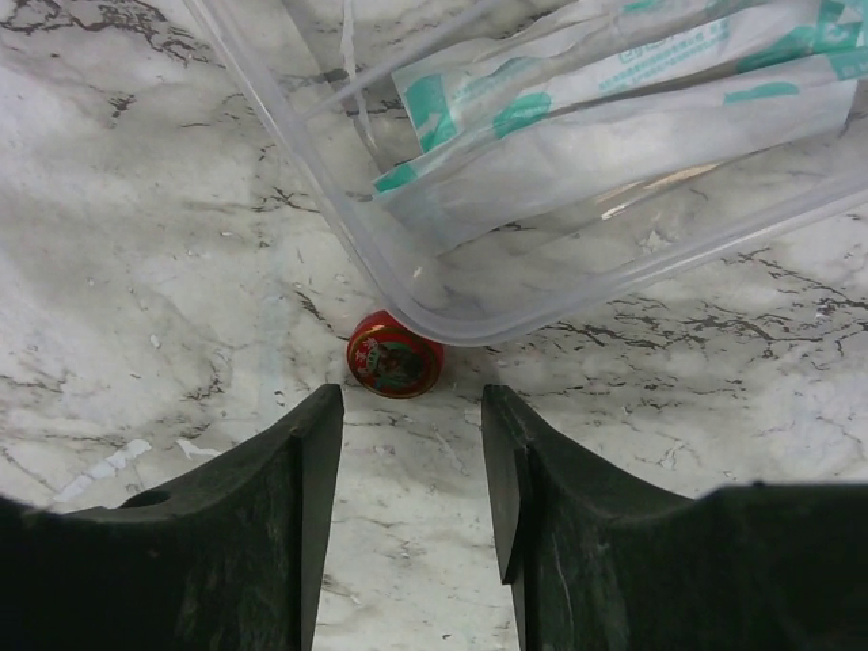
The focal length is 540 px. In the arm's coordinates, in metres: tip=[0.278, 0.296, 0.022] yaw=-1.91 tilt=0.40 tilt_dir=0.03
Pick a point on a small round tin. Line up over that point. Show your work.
Small round tin: at (399, 365)
Spot straight below the gripper: (412, 393)
Offset right in the image ≈ -0.003 m
Offset up in the image ≈ 0.011 m
Image right, in the arm's axes = (cos(yaw), sin(yaw)) = (cos(-1.91), sin(-1.91)) = (-0.333, -0.943)
Image up, in the arm's axes = (-sin(yaw), cos(yaw)) = (0.943, -0.333)
Move = offset right × image right + offset up × image up = -0.003 × (-0.333, -0.943) + 0.011 × (0.943, -0.333) = (0.011, -0.001) m
Goal = tip + move = (0.278, 0.296) + (0.011, -0.001) = (0.289, 0.295) m
Length of the move = √(0.011² + (-0.001)²) = 0.011 m
Lined up already (within 0.02 m)? 0.011 < 0.02, so yes
